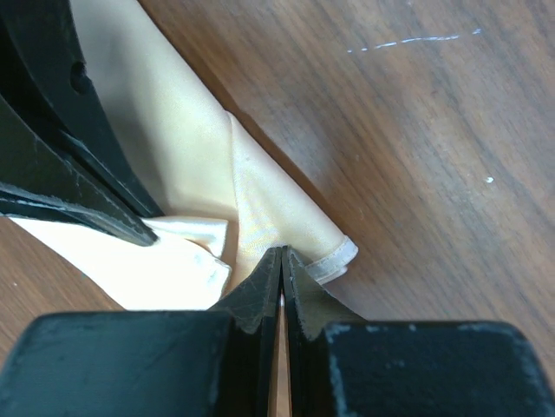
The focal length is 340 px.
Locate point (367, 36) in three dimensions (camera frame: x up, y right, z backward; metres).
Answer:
(0.065, 0.030, -0.124)

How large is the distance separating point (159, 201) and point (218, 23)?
0.260ft

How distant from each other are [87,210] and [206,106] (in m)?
0.061

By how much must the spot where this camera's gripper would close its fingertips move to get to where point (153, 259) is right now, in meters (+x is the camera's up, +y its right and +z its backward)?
(-0.003, -0.059, -0.006)

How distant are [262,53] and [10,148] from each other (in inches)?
3.59

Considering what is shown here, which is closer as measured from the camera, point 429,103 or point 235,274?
point 429,103

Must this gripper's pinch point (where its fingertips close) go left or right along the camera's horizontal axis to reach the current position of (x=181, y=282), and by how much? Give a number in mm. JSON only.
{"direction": "left", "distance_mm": 45}

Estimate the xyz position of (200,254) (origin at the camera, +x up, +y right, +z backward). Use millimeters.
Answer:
(-17, -36, -147)

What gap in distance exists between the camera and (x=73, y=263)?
173 mm

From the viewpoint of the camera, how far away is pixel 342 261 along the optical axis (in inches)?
5.70

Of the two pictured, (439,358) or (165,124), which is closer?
(439,358)

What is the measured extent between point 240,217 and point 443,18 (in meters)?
0.105

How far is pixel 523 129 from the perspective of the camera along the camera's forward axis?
0.396 feet

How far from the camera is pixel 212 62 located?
5.48 inches

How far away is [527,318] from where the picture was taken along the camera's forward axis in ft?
0.461

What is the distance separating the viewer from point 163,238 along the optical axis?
0.148 m

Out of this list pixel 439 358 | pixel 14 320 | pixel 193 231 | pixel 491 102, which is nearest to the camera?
pixel 439 358

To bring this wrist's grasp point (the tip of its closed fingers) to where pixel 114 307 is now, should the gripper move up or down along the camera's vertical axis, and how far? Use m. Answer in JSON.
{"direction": "down", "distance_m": 0.035}

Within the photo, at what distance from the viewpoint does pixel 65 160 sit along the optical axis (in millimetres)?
97

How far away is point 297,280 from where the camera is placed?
103mm

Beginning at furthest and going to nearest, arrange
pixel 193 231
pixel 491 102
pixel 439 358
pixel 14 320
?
1. pixel 14 320
2. pixel 193 231
3. pixel 491 102
4. pixel 439 358

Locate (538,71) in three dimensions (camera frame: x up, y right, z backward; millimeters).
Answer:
(48, 86, -115)

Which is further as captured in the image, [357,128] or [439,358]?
[357,128]

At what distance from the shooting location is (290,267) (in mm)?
116

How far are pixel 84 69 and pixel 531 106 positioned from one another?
0.145 metres

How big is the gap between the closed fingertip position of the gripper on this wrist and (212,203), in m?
0.037

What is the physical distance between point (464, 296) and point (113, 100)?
0.569 ft
